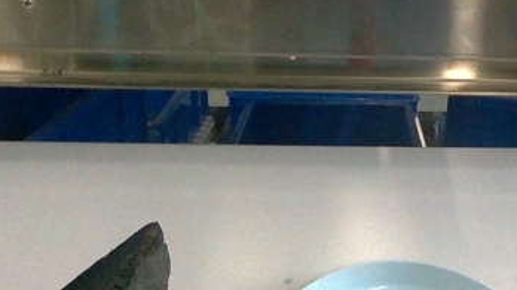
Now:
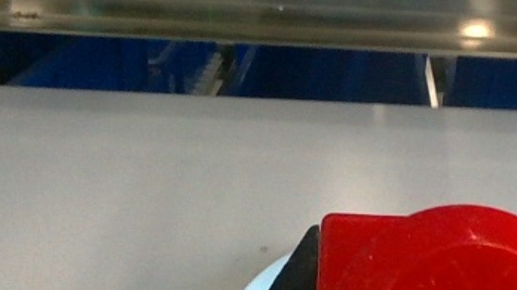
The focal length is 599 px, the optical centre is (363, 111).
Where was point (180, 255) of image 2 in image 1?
out of view
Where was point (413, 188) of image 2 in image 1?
[423, 220]
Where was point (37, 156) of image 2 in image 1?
[63, 205]
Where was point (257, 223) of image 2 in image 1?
[279, 258]
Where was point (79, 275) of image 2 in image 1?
out of view
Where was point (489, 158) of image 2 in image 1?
[491, 191]
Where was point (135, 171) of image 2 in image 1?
[158, 215]
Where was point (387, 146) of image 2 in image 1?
[394, 184]
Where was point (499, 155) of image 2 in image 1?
[500, 188]
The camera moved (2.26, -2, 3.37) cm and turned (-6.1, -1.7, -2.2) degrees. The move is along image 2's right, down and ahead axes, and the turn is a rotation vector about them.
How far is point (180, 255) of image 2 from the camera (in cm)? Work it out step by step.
Same point in image 1: out of view, so can't triangulate
Depth by eye: about 40.5 cm
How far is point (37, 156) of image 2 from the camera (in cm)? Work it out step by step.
Same point in image 1: (63, 205)
Lens distortion: small
With the camera's turn undone = (63, 205) rotated by (6.1, 1.7, 2.2) degrees = (86, 129)
Shift in x = 86 - 37 = 49 px
Pixels from centre = 86 - 363 = -277 px
Depth = (focal length * move right - pixels from centre * move ahead) / shift = (599 * 2.26 - (-277) * 3.37) / 49 = (1353.74 - (-933.49)) / 49 = 2287.23 / 49 = 46.7 cm
